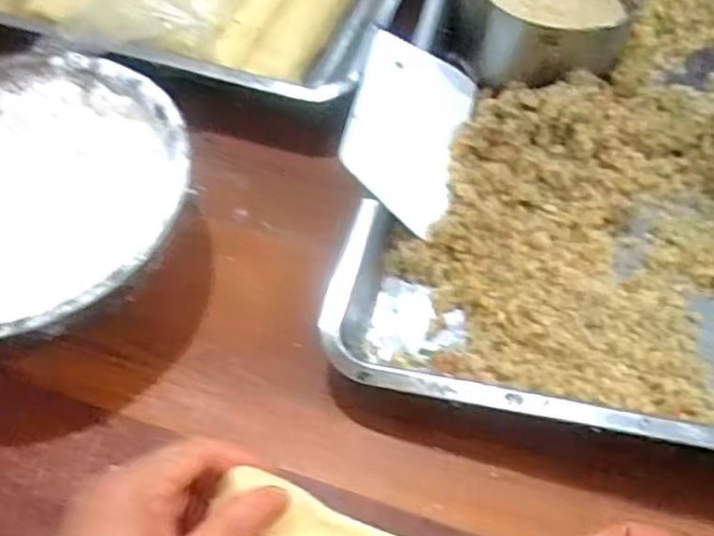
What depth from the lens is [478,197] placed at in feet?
1.72

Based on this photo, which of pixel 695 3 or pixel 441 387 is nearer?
pixel 441 387

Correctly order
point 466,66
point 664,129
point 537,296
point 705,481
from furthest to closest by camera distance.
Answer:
point 466,66 → point 664,129 → point 537,296 → point 705,481

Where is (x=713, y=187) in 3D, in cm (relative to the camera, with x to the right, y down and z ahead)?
(25.8, -5.9, 52.8)

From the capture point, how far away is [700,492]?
41.5cm

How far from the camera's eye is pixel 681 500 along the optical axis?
0.42 meters

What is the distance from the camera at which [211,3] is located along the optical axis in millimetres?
599

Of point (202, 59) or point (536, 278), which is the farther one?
point (202, 59)

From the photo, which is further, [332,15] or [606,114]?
[332,15]

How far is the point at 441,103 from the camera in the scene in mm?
547

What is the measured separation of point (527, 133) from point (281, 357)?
24.2 centimetres

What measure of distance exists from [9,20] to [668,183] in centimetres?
57.2

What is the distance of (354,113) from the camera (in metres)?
0.49

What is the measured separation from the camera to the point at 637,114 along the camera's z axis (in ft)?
1.83

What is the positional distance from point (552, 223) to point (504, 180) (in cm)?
5.2

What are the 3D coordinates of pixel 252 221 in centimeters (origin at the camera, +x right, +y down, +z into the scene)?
(-7.7, -3.4, 54.3)

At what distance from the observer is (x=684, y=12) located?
617 millimetres

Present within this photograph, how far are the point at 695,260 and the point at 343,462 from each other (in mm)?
271

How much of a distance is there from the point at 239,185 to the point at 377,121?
0.420 feet

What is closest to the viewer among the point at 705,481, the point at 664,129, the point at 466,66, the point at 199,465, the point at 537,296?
the point at 199,465

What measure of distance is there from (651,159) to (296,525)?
0.37 meters

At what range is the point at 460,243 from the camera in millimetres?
499

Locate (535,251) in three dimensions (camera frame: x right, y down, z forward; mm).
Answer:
(120, -11, 491)
